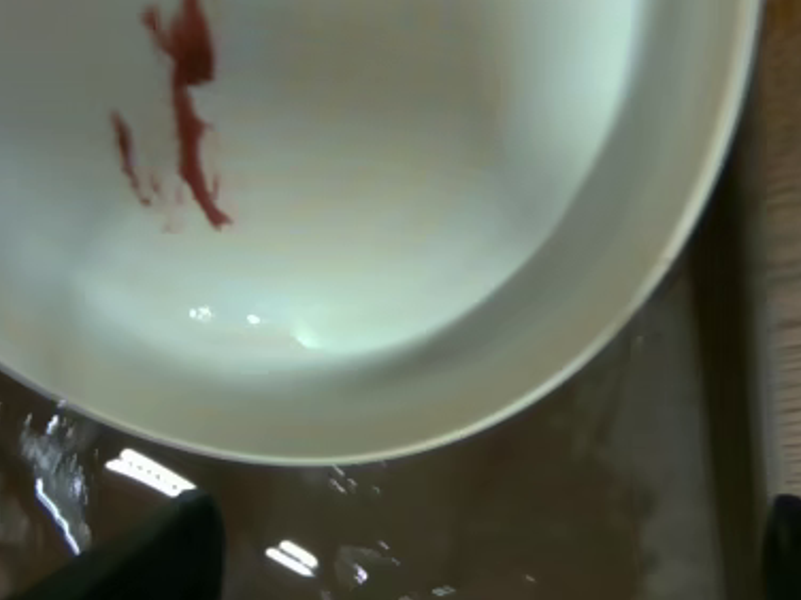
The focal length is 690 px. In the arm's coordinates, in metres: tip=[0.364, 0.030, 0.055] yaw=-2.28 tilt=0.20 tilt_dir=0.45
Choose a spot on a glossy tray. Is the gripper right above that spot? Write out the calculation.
Glossy tray: pixel (516, 535)
Where the gripper would land: (528, 381)
Gap right in the picture ~ -0.004 m
Gap up in the picture ~ -0.055 m
Picture right, in the arm's axes = (cos(yaw), sin(yaw)) = (cos(-2.28), sin(-2.28)) = (-0.651, -0.759)
Picture up, in the arm's axes = (-sin(yaw), cos(yaw)) = (0.759, -0.651)
Move = gap right * picture right + gap up * picture up = -0.004 * (-0.651, -0.759) + (-0.055) * (0.759, -0.651) = (-0.039, 0.039) m
Target = tip + move = (0.364, 0.030) + (-0.039, 0.039) = (0.325, 0.069) m
Distance to move = sqrt((-0.039)**2 + 0.039**2) = 0.055 m
Lined up (within 0.02 m)? 0.055 >= 0.02, so no
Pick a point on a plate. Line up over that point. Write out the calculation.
Plate: pixel (348, 150)
Where the gripper would land: (528, 381)
Gap right in the picture ~ -0.039 m
Gap up in the picture ~ 0.041 m
Picture right, in the arm's axes = (cos(yaw), sin(yaw)) = (cos(-2.28), sin(-2.28)) = (-0.651, -0.759)
Picture up, in the arm's axes = (-sin(yaw), cos(yaw)) = (0.759, -0.651)
Move = gap right * picture right + gap up * picture up = -0.039 * (-0.651, -0.759) + 0.041 * (0.759, -0.651) = (0.057, 0.003) m
Target = tip + move = (0.364, 0.030) + (0.057, 0.003) = (0.421, 0.033) m
Distance to move = sqrt(0.057**2 + 0.003**2) = 0.057 m
Lined up before the move (within 0.02 m)? 0.057 >= 0.02, so no
